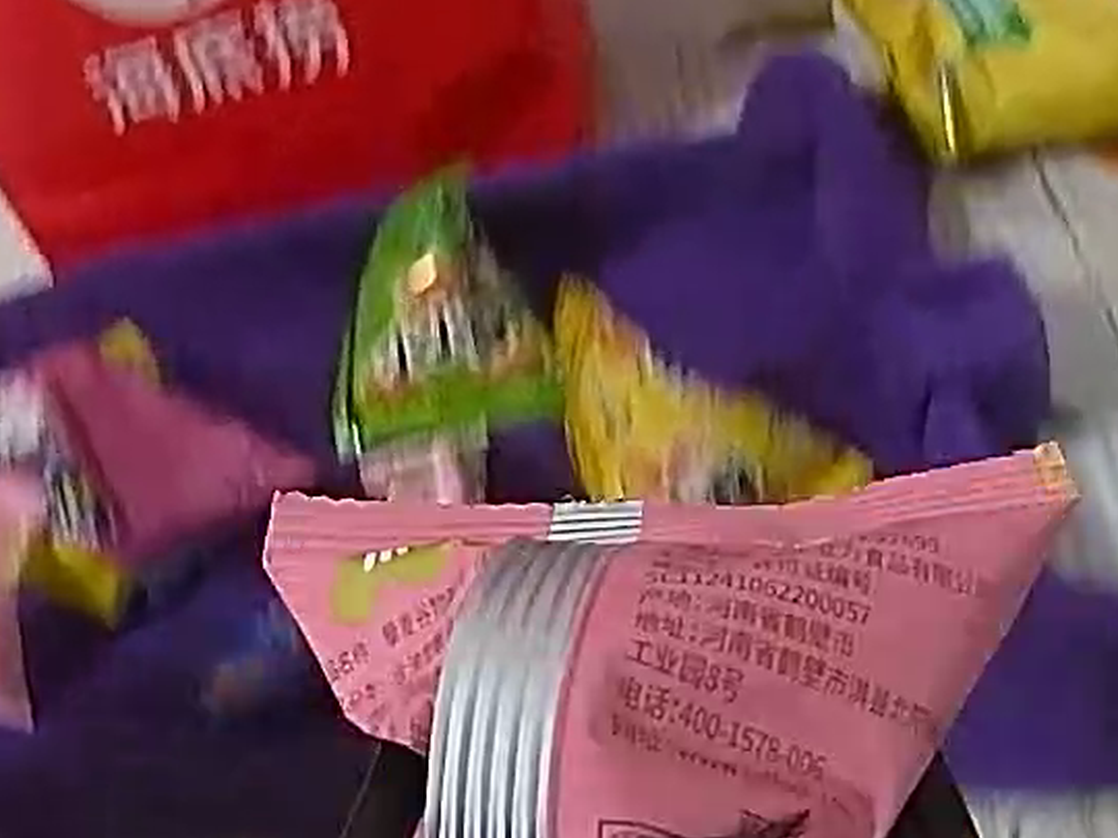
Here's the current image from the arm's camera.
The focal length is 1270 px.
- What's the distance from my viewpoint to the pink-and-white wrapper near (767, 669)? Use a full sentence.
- Measured from the camera, the pink-and-white wrapper near (767, 669) is 9.5 cm away.
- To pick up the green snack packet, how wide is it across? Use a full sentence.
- A gripper closing on the green snack packet needs an opening of about 5.9 cm.
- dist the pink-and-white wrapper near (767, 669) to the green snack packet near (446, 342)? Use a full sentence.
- The estimated distance from the green snack packet near (446, 342) to the pink-and-white wrapper near (767, 669) is 28.1 cm.
